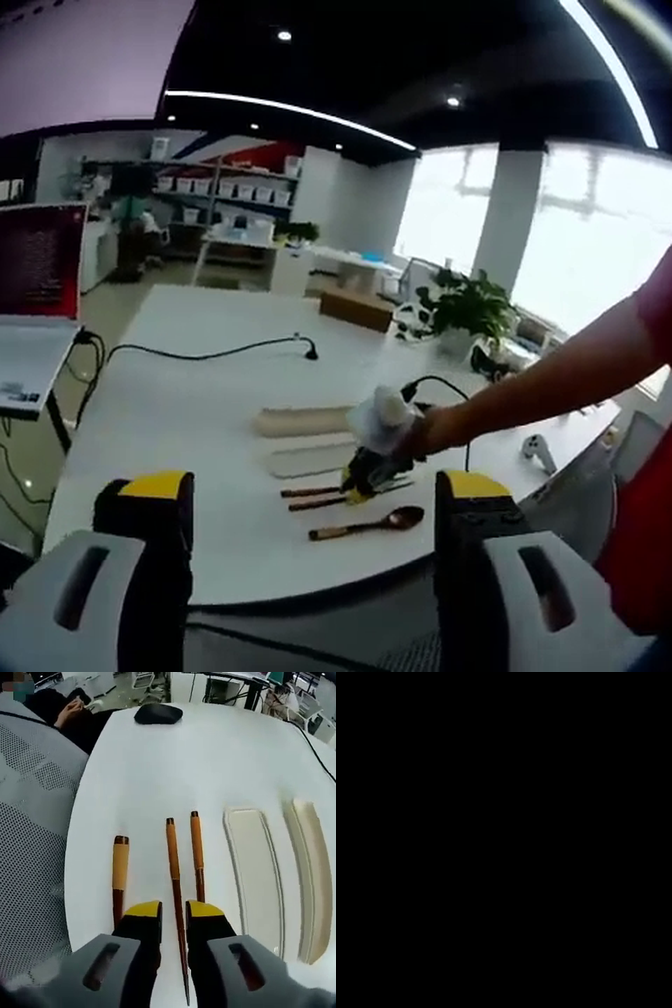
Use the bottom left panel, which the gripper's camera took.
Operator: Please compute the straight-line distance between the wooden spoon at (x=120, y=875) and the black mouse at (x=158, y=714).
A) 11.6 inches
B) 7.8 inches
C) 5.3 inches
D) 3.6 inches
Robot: A)
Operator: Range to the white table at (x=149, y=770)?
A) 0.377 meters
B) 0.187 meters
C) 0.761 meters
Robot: B)
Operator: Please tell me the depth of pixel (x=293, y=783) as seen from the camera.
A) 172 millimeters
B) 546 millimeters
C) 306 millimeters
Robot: A)
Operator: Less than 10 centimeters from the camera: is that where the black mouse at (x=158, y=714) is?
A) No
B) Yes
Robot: A)
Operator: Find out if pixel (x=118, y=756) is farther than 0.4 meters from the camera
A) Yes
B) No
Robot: B)
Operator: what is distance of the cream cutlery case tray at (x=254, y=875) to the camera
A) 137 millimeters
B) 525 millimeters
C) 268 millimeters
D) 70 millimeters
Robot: A)
